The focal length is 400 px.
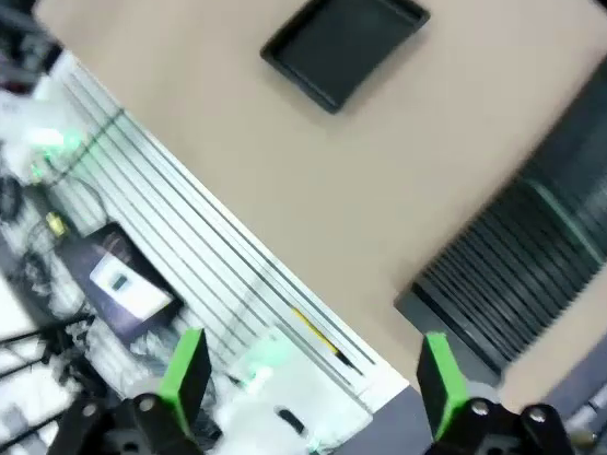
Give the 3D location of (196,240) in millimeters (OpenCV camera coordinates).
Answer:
(-196, 23, 698)

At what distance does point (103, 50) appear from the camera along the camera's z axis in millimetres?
576

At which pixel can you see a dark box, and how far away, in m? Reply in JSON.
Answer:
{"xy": [124, 278], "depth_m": 0.683}

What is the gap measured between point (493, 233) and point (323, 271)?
0.224 m

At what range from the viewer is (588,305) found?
1.401ft

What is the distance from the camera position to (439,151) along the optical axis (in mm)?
467

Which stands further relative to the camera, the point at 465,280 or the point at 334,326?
the point at 334,326

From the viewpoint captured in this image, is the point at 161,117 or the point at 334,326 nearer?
the point at 161,117

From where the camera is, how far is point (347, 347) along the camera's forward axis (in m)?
0.648

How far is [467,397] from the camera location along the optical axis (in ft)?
0.313

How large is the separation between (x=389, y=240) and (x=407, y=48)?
0.831 ft

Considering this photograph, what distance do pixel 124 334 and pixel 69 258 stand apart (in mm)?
183

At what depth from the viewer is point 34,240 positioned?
2.591 ft

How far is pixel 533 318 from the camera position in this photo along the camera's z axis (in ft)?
1.409

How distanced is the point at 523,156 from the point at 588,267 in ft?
0.556

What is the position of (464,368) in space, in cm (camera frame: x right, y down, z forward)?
(19.6, 17.1, 42.9)

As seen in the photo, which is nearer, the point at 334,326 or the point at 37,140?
the point at 334,326

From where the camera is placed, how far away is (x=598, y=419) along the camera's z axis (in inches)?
46.82
